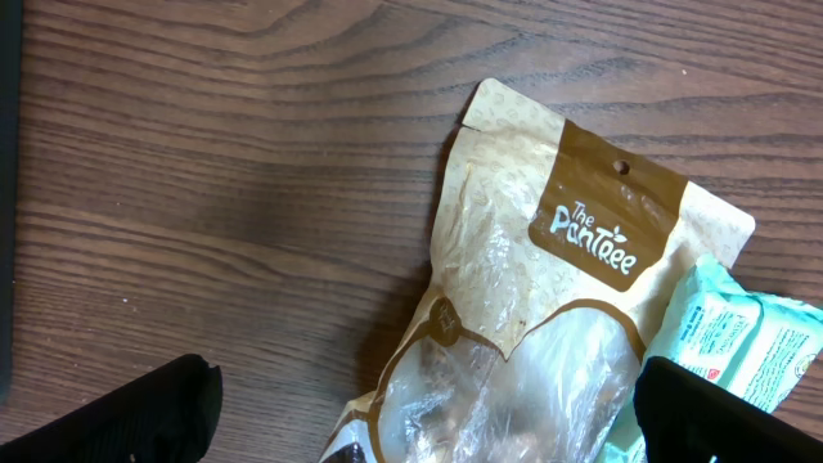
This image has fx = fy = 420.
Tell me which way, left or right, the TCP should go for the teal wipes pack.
Right
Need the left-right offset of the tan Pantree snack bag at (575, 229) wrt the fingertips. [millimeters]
Right 71 millimetres
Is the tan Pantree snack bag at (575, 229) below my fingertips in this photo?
No
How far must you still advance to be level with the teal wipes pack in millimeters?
72 millimetres
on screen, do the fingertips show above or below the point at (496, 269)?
Below
